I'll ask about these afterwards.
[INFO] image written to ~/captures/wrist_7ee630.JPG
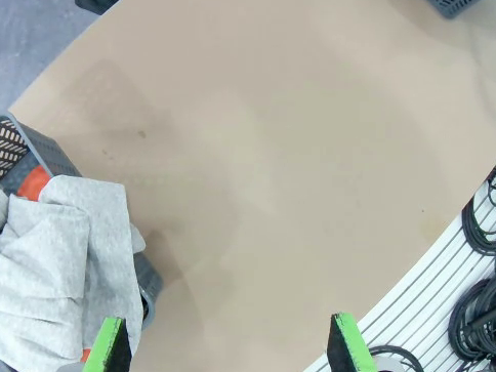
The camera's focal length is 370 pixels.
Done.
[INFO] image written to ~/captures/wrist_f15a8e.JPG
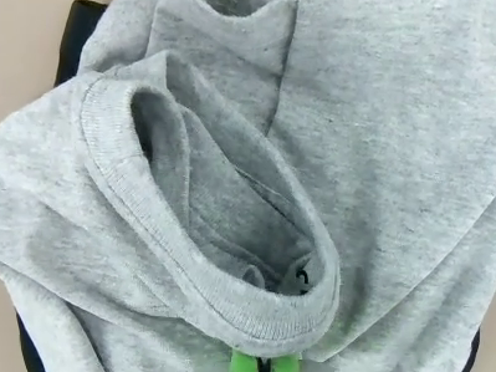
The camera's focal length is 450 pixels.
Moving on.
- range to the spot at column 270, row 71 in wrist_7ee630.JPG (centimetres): 50.7
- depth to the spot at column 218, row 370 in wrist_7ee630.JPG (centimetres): 48.9
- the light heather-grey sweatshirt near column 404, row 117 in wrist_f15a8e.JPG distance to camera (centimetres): 14.0
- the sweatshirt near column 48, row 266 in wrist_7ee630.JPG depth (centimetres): 30.7
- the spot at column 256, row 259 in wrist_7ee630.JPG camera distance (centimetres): 49.7
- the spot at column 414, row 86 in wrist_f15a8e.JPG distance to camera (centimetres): 13.6
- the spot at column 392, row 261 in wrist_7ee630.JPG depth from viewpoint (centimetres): 50.9
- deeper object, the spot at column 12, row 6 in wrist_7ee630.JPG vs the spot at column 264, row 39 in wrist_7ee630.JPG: spot at column 12, row 6 in wrist_7ee630.JPG
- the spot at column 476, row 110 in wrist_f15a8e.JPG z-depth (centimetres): 13.5
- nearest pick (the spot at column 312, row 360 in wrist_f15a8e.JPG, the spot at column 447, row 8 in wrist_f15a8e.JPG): spot at column 447, row 8 in wrist_f15a8e.JPG
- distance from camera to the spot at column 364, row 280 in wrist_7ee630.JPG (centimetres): 50.5
